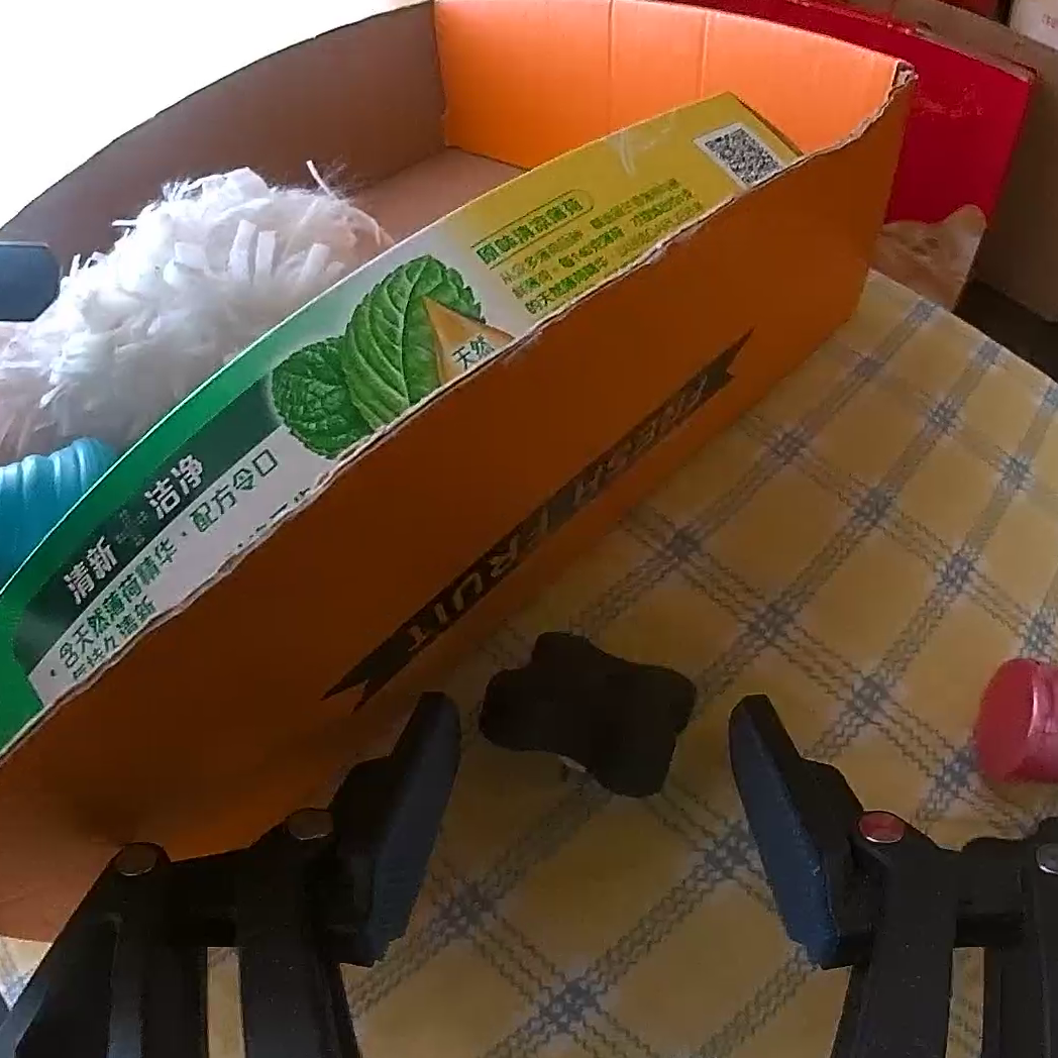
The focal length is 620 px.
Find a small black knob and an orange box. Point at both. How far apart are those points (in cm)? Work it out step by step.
Small black knob: at (589, 727), depth ~ 11.3 cm
Orange box: at (508, 530), depth ~ 9.4 cm
Difference across the image ~ 3.9 cm
Depth difference = 11.3 - 9.4 = 1.9 cm
Straight-line distance = sqrt(difference across the image**2 + depth difference**2) = sqrt(3.9**2 + 1.9**2) = 4.3 cm
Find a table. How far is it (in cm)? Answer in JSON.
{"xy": [811, 1035], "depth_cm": 9.2}
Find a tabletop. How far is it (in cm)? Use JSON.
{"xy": [912, 500], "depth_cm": 15.7}
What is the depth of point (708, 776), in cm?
12.4
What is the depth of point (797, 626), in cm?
14.1
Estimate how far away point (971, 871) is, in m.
0.065
